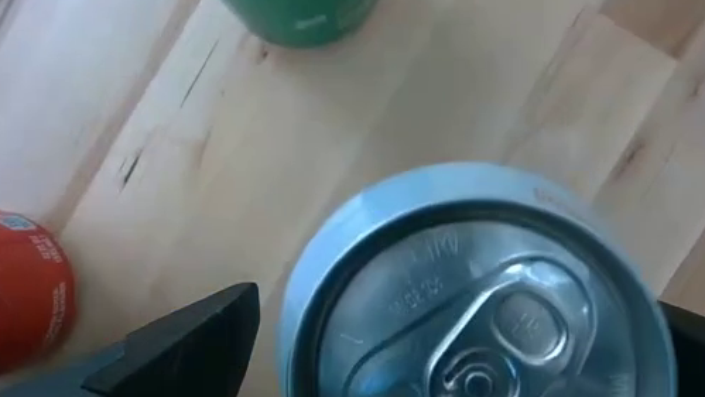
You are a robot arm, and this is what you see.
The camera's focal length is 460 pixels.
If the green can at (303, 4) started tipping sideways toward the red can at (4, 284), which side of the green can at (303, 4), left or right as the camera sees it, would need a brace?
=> left
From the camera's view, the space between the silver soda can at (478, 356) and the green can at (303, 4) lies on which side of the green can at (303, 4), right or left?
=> right
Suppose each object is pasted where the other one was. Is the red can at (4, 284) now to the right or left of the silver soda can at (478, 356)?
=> right
